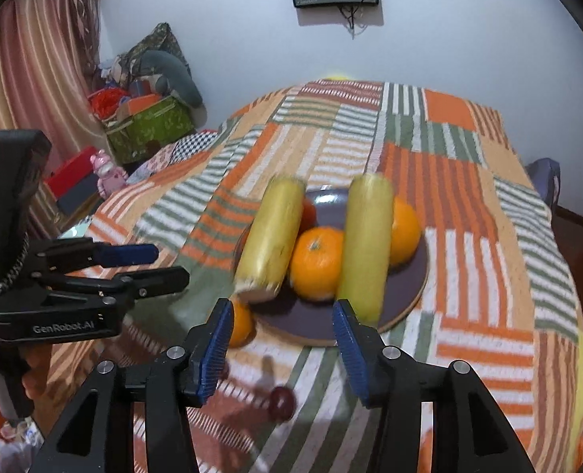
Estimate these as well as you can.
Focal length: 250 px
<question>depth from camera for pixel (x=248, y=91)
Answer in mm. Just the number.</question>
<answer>1254</answer>
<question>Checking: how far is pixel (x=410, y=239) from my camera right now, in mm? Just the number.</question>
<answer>192</answer>
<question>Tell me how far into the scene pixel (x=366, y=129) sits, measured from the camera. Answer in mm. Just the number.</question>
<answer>404</answer>
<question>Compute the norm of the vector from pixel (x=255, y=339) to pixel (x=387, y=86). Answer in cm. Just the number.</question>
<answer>59.6</answer>
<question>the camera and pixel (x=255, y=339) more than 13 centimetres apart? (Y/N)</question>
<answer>Y</answer>
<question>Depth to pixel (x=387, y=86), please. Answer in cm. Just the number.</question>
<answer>48.3</answer>
